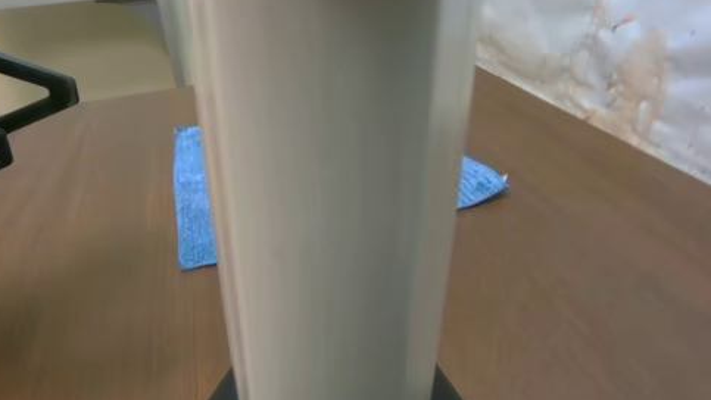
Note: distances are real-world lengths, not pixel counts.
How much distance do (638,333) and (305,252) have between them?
34.3cm

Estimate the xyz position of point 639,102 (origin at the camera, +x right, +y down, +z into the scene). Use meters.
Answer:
(0.310, -0.107, 0.541)

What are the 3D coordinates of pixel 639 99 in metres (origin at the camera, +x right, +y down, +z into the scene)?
(0.309, -0.110, 0.541)

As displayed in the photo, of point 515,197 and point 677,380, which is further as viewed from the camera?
point 515,197

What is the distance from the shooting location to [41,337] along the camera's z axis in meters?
0.33

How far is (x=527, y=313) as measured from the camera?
0.34 metres

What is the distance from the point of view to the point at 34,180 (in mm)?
539

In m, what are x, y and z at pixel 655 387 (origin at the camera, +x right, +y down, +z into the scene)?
(0.176, 0.111, 0.291)

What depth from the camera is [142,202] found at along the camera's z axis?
48.6 centimetres

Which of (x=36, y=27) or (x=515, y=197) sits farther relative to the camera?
(x=36, y=27)

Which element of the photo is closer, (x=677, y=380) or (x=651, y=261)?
(x=677, y=380)

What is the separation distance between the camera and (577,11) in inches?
23.49

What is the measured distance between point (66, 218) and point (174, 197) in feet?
0.35

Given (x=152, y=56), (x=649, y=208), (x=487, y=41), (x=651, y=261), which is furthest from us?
(x=152, y=56)

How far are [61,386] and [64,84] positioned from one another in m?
0.19

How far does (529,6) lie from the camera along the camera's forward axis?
675 millimetres

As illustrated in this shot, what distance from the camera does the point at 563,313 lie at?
34.2 centimetres

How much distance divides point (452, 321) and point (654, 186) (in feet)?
0.92

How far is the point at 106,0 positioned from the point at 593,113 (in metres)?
1.27

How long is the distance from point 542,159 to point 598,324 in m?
0.24

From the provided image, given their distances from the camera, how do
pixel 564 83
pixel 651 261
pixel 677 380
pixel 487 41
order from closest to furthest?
pixel 677 380 < pixel 651 261 < pixel 564 83 < pixel 487 41

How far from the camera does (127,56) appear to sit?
55.32 inches

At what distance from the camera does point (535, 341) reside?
12.67 inches
